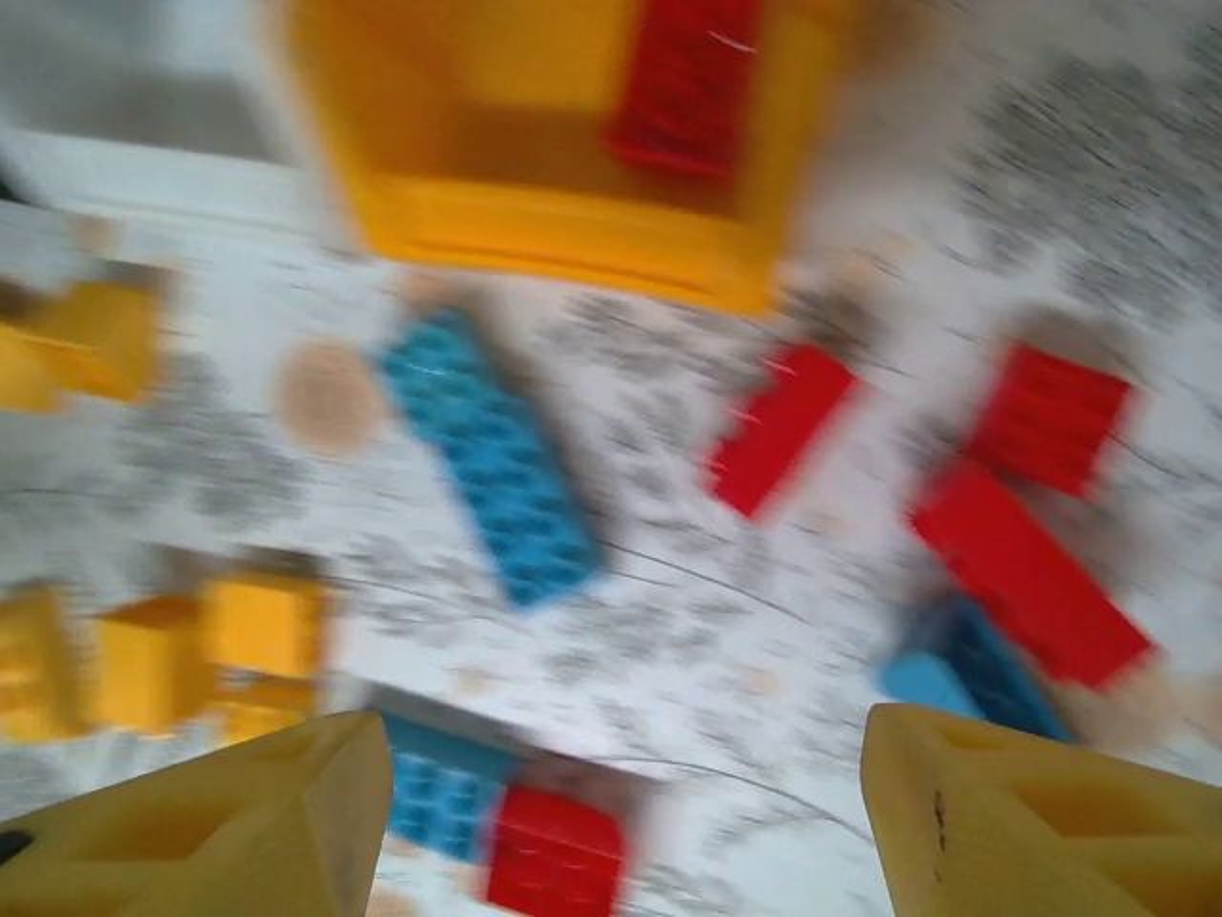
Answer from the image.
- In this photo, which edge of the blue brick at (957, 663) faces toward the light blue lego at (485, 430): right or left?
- left
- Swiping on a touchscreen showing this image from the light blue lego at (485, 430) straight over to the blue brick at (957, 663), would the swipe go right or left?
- right
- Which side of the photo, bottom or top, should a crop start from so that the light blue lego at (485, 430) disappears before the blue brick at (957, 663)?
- top
